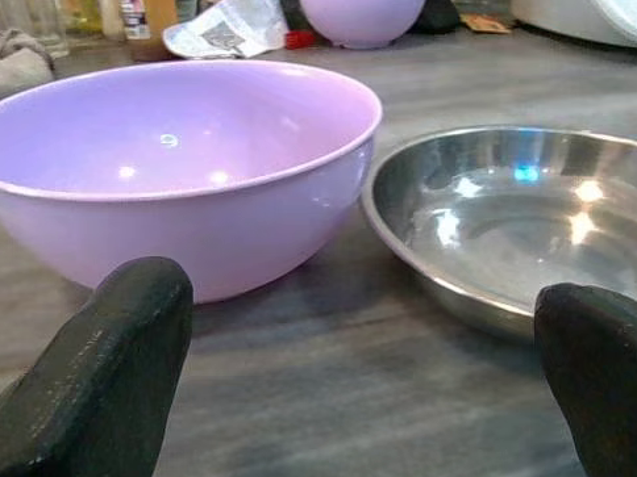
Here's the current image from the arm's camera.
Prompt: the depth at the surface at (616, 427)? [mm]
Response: Estimated at 73 mm.

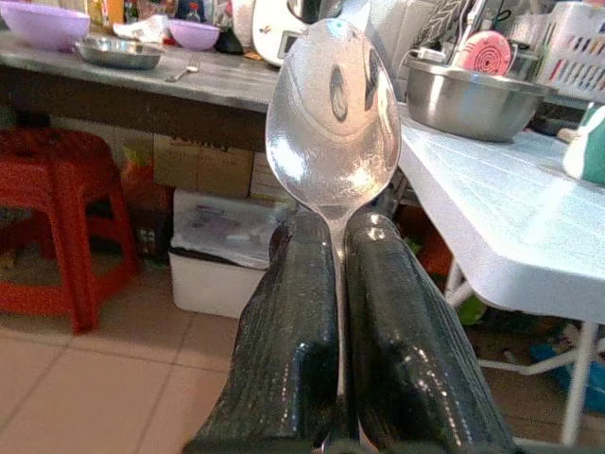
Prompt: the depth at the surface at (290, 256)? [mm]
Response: Estimated at 72 mm.

